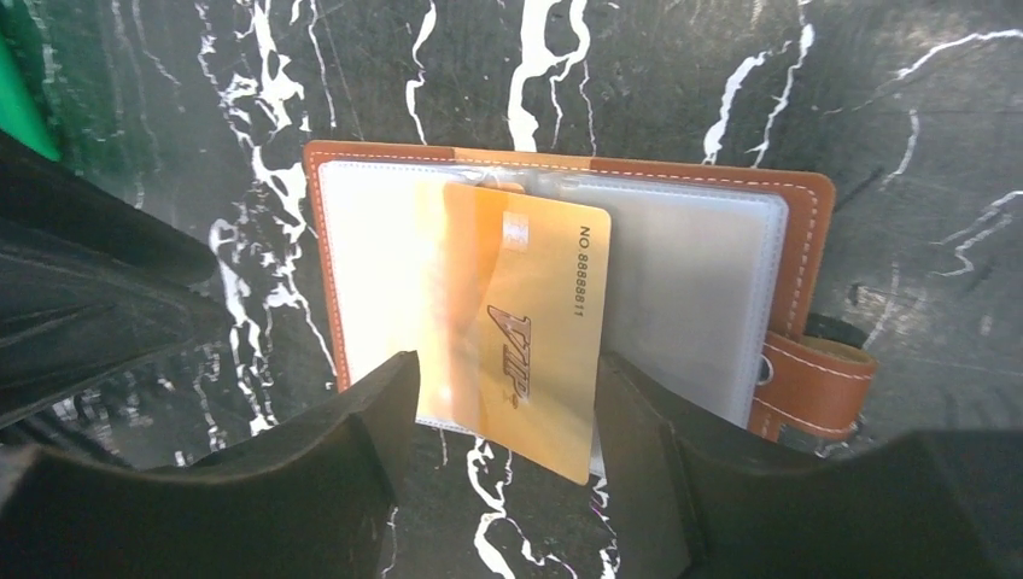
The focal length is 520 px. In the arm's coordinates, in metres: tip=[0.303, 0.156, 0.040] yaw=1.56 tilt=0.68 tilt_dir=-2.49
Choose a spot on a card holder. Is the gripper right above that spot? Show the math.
Card holder: pixel (363, 241)
Where the gripper would land: (502, 341)
Gap right in the picture ≈ -0.052 m
Gap up in the picture ≈ 0.025 m
Picture right, in the arm's axes = (cos(yaw), sin(yaw)) = (cos(1.56), sin(1.56)) = (0.011, 1.000)
Picture up, in the arm's axes = (-sin(yaw), cos(yaw)) = (-1.000, 0.011)
Move = gap right × picture right + gap up × picture up = -0.052 × (0.011, 1.000) + 0.025 × (-1.000, 0.011) = (-0.026, -0.052) m
Target = tip + move = (0.303, 0.156) + (-0.026, -0.052) = (0.277, 0.104) m
Distance to move = √((-0.026)² + (-0.052)²) = 0.058 m
Lined up (within 0.02 m)? 0.058 ≥ 0.02, so no
